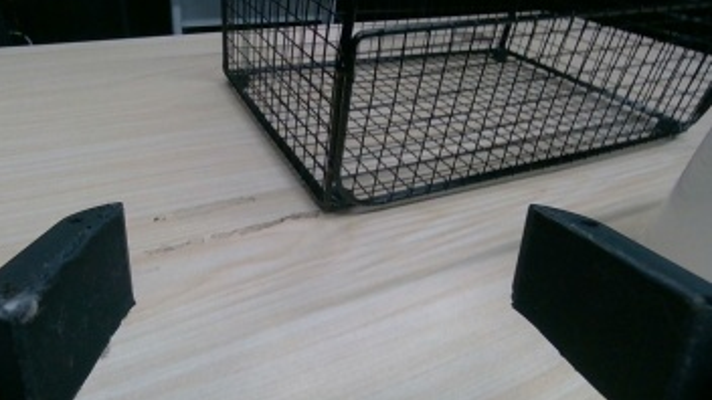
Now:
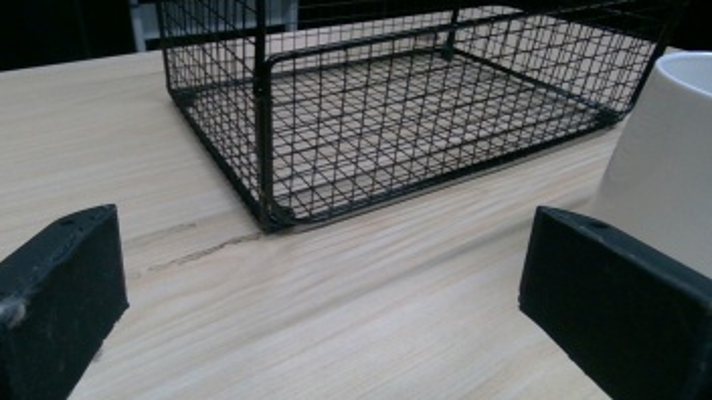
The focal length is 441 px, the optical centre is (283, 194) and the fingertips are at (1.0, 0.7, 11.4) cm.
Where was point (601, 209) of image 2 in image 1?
[670, 217]
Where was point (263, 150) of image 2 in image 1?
[337, 127]
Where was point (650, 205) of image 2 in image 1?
out of view
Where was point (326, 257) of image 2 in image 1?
[385, 239]
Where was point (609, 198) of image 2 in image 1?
[680, 208]
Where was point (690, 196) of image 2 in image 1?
out of view
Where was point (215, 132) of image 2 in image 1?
[273, 112]
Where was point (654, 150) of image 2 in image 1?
out of view
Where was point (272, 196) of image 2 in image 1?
[338, 175]
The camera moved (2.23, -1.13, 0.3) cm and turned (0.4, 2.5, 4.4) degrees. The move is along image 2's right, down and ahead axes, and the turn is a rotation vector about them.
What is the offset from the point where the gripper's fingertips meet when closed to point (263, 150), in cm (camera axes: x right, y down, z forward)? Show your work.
In image 1: (337, 127)
Lens distortion: small
With the camera's turn undone = (337, 127) rotated by (-0.4, -2.5, -4.4) degrees = (312, 127)
Shift in x = 312 − 263 = 49 px
Pixels from centre = 312 − 283 = 29 px
Depth = (focal length × move right − pixels from centre × move ahead) ÷ shift = (441 × 2.23 − 29 × 0.3) ÷ 49 = (983.43 − 8.7) ÷ 49 = 974.73 ÷ 49 = 19.9 cm
Right of the camera = (x − centre x) × depth ÷ focal length = (263 − 283) × 19.9 ÷ 441 = -0.9 cm
Down from the camera = (y − centre y) × depth ÷ focal length = (150 − 194) × 19.9 ÷ 441 = -2.0 cm
Offset = (right, down, depth) − fingertips = (-0.9, -2.0, 19.9) − (1.0, 0.7, 11.4) = (-1.9, -2.7, 8.5) cm
Would closing now pinch that exact spot? no
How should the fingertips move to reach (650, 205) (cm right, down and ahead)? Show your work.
In image 1: out of view, so can't triangulate
Estimated depth ≈ 16.8 cm
Right of the camera ≈ 14.2 cm
Down from the camera ≈ 0.4 cm
Offset = (right, down, depth) − fingertips = (14.2, 0.4, 16.8) − (1.0, 0.7, 11.4) = (13.2, -0.3, 5.4) cm
Would closing now pinch that exact spot? no
